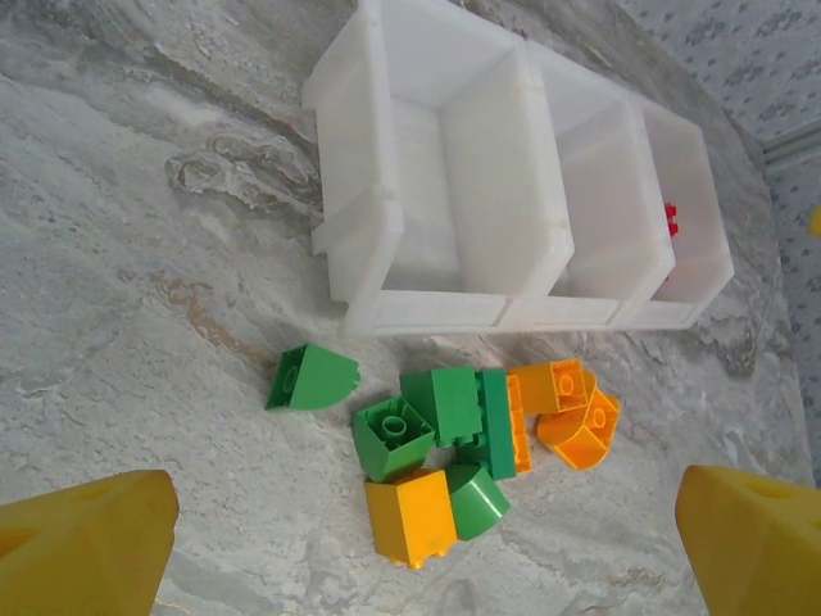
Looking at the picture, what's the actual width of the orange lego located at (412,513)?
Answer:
around 1.7 inches
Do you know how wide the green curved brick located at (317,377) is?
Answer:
around 1.2 inches
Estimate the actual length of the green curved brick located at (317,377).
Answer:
around 1.7 inches
